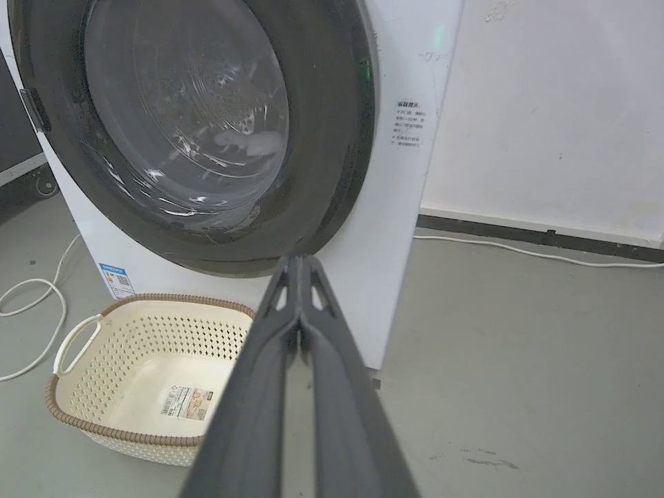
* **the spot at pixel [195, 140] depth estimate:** 474 millimeters
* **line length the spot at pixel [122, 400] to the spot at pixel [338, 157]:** 579 millimeters
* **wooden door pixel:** no wooden door in this image
